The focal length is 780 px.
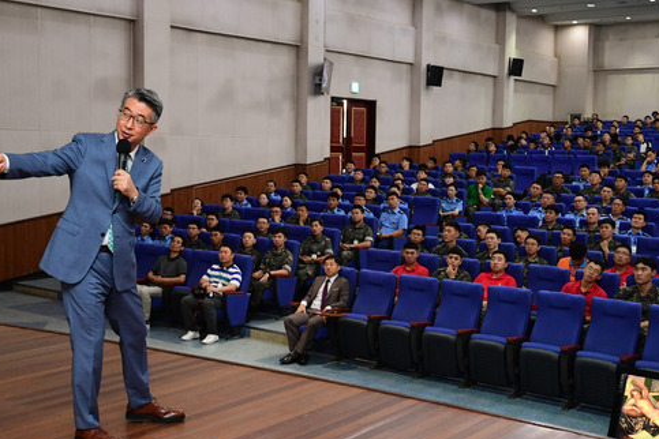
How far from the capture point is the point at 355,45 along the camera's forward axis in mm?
13746

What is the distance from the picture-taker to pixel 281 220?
376 inches

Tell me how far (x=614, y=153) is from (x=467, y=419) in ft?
35.0

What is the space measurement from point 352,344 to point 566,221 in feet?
9.23

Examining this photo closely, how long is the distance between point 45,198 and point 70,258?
734cm

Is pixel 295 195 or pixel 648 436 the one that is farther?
pixel 295 195

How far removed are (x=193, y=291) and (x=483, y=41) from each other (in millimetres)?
11869

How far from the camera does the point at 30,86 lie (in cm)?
945

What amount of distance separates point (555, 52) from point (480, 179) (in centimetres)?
1080

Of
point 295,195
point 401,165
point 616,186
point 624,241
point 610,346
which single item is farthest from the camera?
point 401,165

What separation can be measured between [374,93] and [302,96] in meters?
2.10

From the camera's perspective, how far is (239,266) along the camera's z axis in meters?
7.34

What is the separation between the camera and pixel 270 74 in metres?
12.5

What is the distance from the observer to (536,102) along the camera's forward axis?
19119 millimetres

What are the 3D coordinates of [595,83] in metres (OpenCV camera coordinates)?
(6.87, -3.51, 19.83)

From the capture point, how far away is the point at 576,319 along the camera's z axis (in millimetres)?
5362

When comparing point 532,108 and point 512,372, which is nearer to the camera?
point 512,372

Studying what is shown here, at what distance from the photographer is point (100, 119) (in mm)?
10312

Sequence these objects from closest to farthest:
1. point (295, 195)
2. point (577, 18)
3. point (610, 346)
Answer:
point (610, 346) < point (295, 195) < point (577, 18)

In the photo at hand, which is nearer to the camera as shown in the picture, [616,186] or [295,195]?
[616,186]

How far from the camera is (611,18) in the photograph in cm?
1840

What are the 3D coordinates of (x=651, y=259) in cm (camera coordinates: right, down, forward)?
(231, 29, 552)

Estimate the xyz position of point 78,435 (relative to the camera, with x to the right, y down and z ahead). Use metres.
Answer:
(-0.91, 0.79, 2.92)
